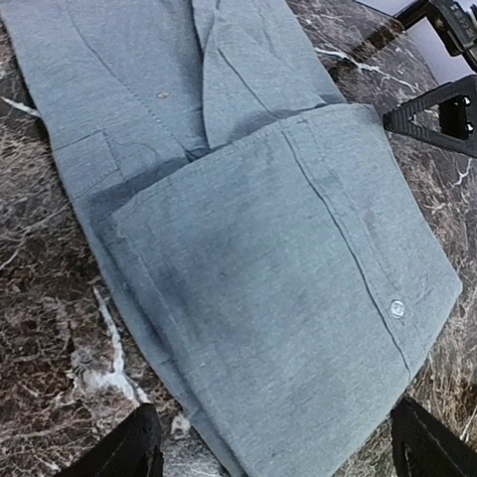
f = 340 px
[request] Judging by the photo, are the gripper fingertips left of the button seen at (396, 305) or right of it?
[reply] left
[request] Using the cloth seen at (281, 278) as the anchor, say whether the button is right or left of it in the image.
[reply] right
